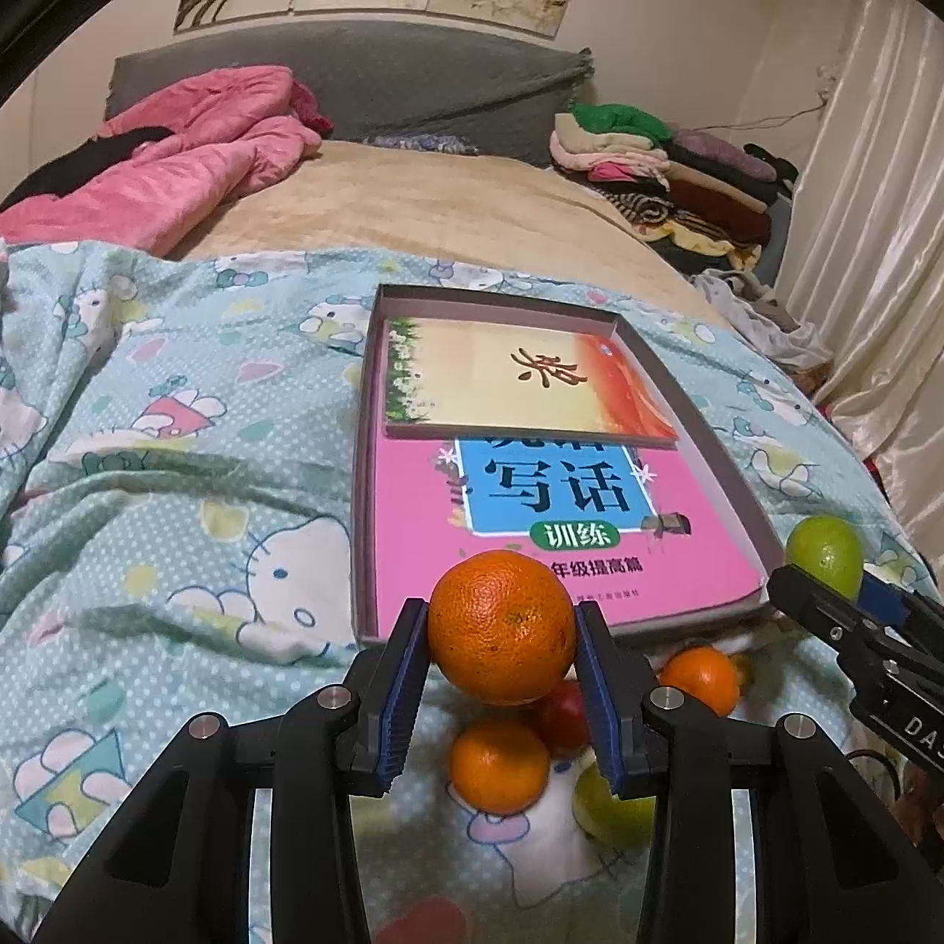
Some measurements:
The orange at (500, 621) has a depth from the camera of 3.9 in.
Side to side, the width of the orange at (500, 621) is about 1.4 in.
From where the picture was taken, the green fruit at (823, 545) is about 6.0 in away.
